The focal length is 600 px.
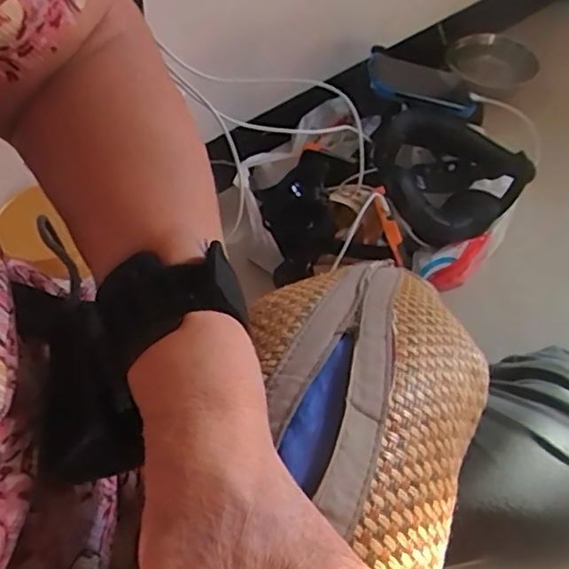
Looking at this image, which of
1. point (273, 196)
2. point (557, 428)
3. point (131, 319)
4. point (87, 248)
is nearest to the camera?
point (131, 319)

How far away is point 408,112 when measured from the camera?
2.653 feet

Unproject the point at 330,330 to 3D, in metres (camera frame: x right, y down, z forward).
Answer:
(0.021, 0.021, 0.280)

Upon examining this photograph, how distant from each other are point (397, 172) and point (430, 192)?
104mm

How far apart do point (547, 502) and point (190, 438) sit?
20.4cm

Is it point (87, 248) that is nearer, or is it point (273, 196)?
point (87, 248)

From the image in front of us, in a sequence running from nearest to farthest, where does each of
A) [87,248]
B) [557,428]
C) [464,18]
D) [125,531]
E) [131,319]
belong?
[131,319]
[87,248]
[125,531]
[557,428]
[464,18]

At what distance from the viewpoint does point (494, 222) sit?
2.517ft

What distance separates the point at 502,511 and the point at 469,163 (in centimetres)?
60.2

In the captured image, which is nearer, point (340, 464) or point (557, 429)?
point (340, 464)

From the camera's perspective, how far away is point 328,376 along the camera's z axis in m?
0.257

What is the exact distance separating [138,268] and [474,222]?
0.611 metres

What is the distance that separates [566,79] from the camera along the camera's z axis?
1.062 m

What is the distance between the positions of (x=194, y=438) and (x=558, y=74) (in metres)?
1.108

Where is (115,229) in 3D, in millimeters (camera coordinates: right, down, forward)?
(-64, -21, 227)

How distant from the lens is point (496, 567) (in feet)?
0.981

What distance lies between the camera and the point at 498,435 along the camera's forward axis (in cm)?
30.2

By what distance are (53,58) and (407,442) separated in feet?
0.667

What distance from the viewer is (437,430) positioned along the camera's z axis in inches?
9.96

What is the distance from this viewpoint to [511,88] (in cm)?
107.0

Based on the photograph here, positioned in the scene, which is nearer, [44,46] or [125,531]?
[44,46]

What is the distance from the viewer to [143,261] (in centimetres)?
21.6

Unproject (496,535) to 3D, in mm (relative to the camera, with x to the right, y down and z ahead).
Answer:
(105, 124, 295)
